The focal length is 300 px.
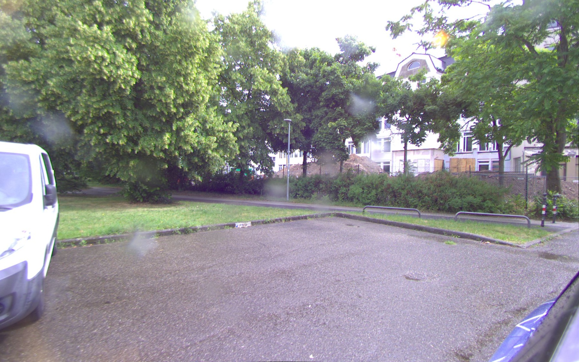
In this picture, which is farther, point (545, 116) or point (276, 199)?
point (276, 199)

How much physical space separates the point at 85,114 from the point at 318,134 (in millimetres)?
11281

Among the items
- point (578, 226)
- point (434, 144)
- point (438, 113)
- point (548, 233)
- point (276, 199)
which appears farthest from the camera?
point (434, 144)

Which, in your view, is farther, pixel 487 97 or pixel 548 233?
pixel 487 97

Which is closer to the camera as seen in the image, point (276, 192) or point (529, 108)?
point (529, 108)

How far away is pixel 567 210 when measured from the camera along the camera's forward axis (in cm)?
1187

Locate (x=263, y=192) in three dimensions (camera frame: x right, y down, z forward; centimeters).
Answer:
(-154, 101, 2103)

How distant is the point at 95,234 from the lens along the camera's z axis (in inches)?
261

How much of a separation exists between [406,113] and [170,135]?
13.4 metres

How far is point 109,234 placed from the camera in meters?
6.71

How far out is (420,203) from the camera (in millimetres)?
14200

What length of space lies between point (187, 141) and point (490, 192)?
13.0 meters

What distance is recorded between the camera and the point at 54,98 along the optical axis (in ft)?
37.3

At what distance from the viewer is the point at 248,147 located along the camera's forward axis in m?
18.0

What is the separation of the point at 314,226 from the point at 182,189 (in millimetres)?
19200

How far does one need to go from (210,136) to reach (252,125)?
194 inches

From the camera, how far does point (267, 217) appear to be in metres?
9.16

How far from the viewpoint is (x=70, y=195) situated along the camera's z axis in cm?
1837

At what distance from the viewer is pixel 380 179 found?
15.5 meters

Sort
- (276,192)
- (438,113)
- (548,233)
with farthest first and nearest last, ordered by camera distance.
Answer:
(276,192) > (438,113) > (548,233)

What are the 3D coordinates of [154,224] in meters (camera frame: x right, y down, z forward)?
(-3.29, 1.14, 7.54)

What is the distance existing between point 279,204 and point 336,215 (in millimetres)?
4891

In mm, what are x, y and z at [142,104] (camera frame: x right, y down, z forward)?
(-6037, -2959, 12600)
